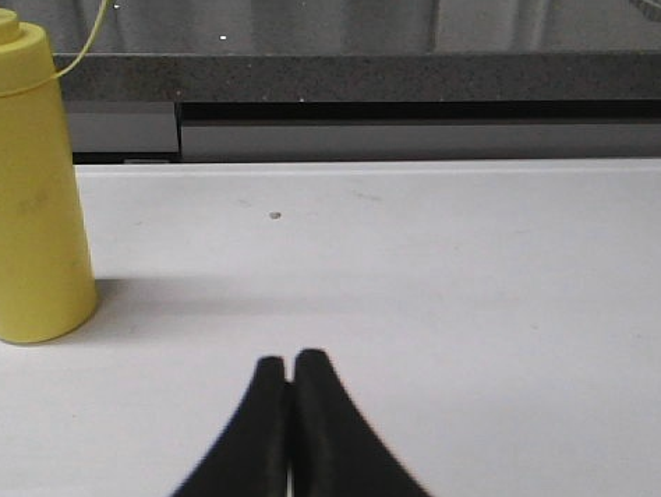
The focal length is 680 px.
Pixel 543,454 has a depth from the camera of 32.5 cm.
Between pixel 515,229 and pixel 629,374, the one that comes first in depth is pixel 629,374.
Pixel 327,473 lies at roughly 7.9 cm from the camera.
In this image, the depth of pixel 502,317 is roughly 41.2 cm.
